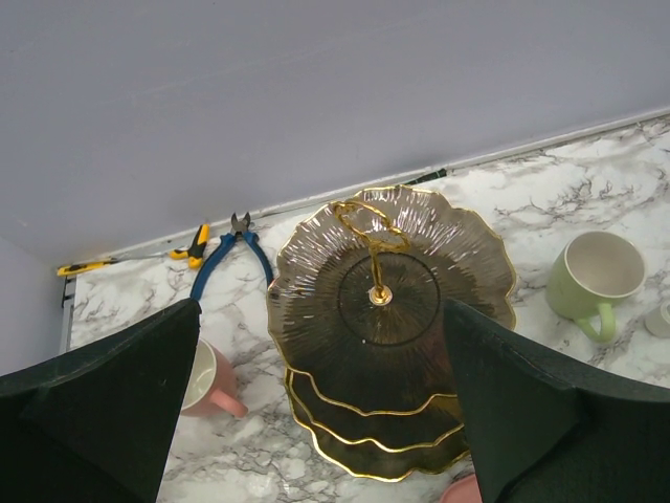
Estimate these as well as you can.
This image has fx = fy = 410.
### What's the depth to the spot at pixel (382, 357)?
The camera is 0.276 m from the spot at pixel (382, 357).

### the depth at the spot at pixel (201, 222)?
Around 0.648 m.

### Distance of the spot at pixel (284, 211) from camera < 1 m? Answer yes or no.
Yes.

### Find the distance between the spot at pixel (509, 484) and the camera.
About 0.092 m.

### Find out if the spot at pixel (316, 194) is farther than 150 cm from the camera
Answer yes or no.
No.

